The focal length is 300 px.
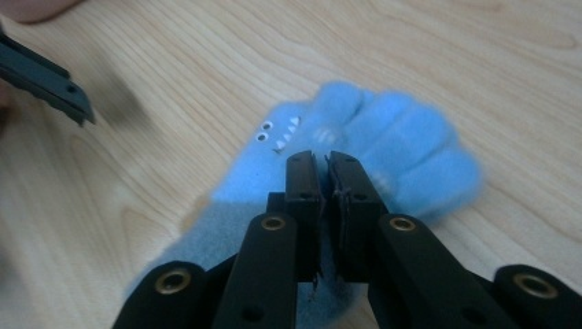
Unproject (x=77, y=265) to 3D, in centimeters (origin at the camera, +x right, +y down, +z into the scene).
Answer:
(-9.7, 4.6, 13.4)

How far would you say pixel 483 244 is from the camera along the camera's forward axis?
121mm

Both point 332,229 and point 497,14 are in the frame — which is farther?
point 497,14

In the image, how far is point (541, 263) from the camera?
11.6cm

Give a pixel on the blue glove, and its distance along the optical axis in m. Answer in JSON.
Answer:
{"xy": [357, 147], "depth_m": 0.110}

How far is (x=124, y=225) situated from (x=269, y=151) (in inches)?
3.28

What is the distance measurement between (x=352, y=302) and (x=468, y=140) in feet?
0.313

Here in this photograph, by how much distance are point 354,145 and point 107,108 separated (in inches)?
5.62

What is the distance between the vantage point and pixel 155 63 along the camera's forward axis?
0.587 ft

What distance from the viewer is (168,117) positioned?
16.2 cm

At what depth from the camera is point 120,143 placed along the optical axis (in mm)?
159

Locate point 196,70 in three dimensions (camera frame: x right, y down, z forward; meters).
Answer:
(-0.054, -0.055, 0.173)

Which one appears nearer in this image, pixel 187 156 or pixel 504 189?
pixel 504 189

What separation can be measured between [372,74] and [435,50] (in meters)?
0.039

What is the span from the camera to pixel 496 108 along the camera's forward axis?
145mm

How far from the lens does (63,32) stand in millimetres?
199

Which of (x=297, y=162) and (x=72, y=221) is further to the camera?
(x=72, y=221)

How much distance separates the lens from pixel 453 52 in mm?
161
